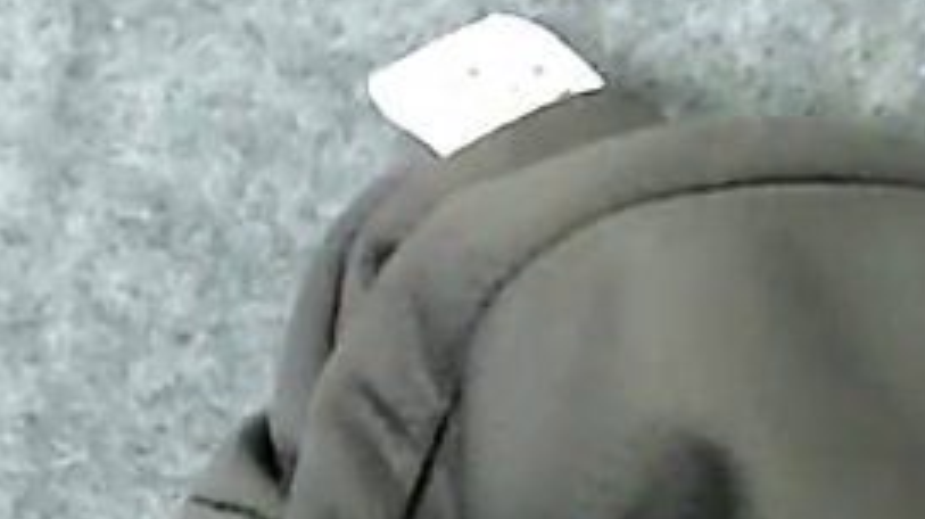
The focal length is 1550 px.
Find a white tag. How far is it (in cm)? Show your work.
Position in the image: (493, 69)
Edges: (391, 119), (566, 42)
Apparent span = sqrt((566 - 391)**2 + (119 - 42)**2) = 191 px
Physical span ~ 1.7 cm
Depth = focal length * physical span / apparent span = 1550 * 1.7 / 191 = 13.8 cm
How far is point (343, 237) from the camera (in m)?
0.14
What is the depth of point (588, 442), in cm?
12.1
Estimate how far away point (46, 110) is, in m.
0.14
